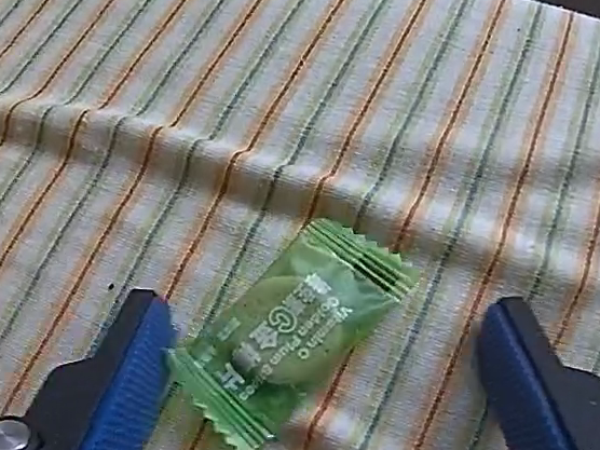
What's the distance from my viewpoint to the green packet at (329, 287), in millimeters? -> It's about 126 mm away.
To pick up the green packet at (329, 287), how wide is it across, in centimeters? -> Approximately 2.2 cm.
